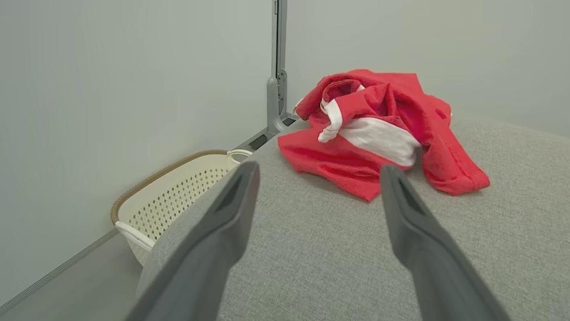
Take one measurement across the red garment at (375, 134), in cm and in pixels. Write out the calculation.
True size ~ 20.6 cm
Opposite edges: (278, 141), (450, 129)
Size in the image = sqrt((450 - 278)**2 + (141 - 129)**2) = 172 px
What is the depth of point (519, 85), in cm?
77.5
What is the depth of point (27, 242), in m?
0.46
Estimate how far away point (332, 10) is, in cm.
90.4
